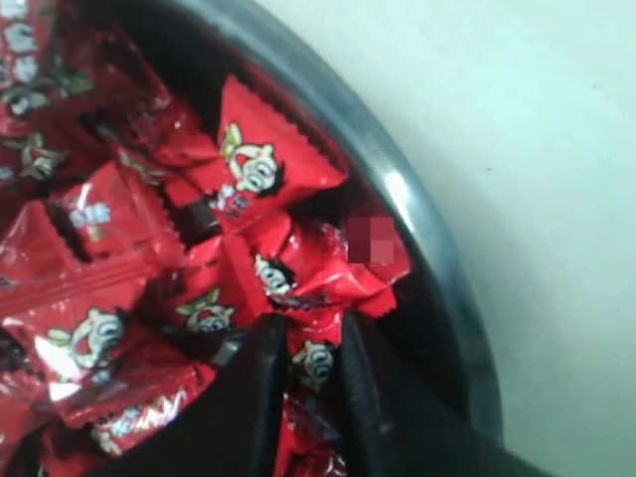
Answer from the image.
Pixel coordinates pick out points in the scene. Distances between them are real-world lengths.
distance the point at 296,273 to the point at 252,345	2.1 centimeters
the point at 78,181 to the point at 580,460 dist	16.2 centimeters
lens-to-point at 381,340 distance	10.1 centimeters
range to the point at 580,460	15.0 centimeters
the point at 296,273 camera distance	11.2 centimeters
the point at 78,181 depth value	11.2 centimeters
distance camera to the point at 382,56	12.4 centimeters
